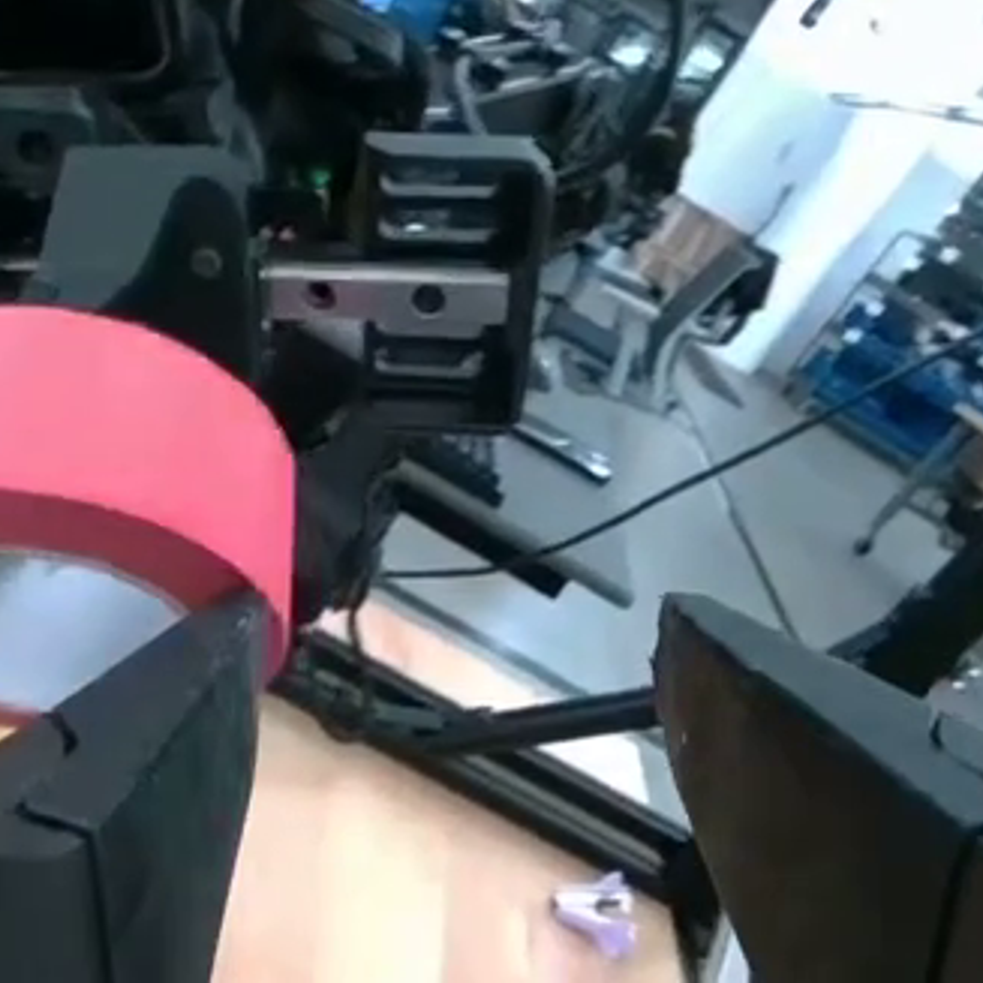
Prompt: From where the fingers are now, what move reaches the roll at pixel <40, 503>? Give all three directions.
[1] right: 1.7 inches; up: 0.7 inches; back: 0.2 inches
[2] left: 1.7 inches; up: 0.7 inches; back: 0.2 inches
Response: [2] left: 1.7 inches; up: 0.7 inches; back: 0.2 inches

